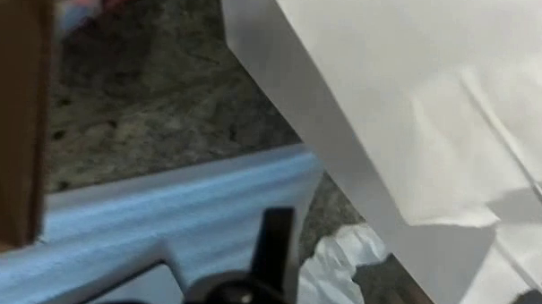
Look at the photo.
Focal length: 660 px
From where the picture was taken, the spot at (427, 274) is about 41.2 centimeters away.
From the lens, the spot at (47, 41) is about 28.0 centimeters away.
The depth at the spot at (279, 132) is 64.9 centimeters.
Depth comparison of the spot at (127, 290) and the spot at (236, 51): the farther is the spot at (127, 290).
The spot at (497, 134) lies at roughly 35.1 centimeters from the camera.
Looking through the camera, the spot at (481, 245) is about 35.9 centimeters away.
The direct distance between the spot at (47, 41) and the spot at (497, 134) works out to 22.8 centimeters.
